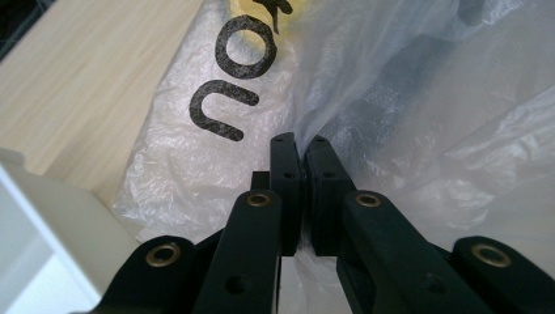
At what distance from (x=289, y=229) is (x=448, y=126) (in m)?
0.153

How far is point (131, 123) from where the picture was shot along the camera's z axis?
0.835 feet

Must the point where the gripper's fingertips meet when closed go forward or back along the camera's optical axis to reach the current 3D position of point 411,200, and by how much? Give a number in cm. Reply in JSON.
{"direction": "forward", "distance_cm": 6.3}

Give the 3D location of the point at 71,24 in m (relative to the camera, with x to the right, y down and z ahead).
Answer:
(-0.231, -0.149, 0.315)

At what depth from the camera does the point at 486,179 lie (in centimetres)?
17.2

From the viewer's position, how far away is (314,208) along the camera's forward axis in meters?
0.082

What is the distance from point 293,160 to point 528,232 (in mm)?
161

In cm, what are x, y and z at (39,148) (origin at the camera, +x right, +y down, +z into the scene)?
(-23.2, -0.9, 27.5)

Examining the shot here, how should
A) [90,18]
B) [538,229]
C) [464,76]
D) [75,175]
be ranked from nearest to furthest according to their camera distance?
[538,229] → [464,76] → [75,175] → [90,18]

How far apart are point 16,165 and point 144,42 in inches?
6.17

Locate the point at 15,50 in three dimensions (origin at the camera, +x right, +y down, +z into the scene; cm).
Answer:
(-30.5, -12.4, 32.8)

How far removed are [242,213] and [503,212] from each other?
17.2 cm

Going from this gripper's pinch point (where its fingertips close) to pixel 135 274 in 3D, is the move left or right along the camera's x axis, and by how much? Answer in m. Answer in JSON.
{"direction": "left", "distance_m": 0.037}

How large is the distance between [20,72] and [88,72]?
0.322 feet

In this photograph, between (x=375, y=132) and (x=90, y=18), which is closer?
(x=375, y=132)

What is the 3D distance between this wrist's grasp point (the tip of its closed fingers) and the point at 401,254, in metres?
0.060

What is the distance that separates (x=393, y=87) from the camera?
0.596ft

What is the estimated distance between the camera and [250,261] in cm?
5.5

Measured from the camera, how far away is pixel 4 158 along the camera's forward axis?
18.1cm

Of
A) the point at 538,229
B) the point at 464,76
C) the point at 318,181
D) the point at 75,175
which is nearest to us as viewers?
the point at 318,181

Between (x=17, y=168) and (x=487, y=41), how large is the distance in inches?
12.68

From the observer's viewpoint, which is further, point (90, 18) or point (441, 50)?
point (90, 18)

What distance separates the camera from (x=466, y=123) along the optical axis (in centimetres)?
18.2

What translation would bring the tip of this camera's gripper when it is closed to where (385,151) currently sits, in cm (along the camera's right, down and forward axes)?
(5.8, -0.6, 6.8)

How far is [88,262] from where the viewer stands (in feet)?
0.479

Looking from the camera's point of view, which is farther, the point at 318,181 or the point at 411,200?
the point at 411,200

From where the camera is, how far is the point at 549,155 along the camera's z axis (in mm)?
168
